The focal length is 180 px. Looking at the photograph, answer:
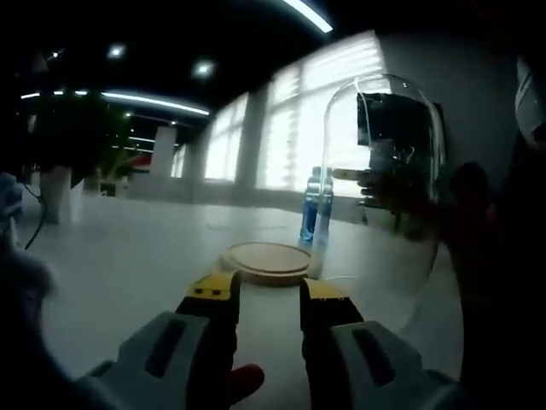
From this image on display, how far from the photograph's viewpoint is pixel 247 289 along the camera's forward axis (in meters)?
0.212

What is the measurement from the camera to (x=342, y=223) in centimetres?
104.1

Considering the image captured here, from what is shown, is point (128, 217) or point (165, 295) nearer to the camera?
point (165, 295)

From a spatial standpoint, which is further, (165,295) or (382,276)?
(382,276)

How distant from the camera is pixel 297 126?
1903 mm

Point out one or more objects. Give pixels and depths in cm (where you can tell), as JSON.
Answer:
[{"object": "white table", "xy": [128, 256], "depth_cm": 20.9}, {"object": "bottle", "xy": [314, 209], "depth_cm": 49.4}, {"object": "clear glass dome cover", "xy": [384, 171]}]

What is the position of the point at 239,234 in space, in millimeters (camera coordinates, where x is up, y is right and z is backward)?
(-105, -113, -526)

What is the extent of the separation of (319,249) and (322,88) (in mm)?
1806

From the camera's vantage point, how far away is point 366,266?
33.0cm

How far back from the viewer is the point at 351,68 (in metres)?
1.346

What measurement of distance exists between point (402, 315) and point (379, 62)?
1855mm

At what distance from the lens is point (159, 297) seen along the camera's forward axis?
0.478 ft

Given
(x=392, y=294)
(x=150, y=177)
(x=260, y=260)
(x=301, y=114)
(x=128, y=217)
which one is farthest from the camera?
(x=301, y=114)

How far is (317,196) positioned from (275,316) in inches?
14.52

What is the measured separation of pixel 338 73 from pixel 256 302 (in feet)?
6.666

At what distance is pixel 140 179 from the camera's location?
34.73 inches

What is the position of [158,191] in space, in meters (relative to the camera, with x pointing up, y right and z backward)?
(0.047, -0.742, -0.951)

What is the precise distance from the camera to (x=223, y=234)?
1.620 feet
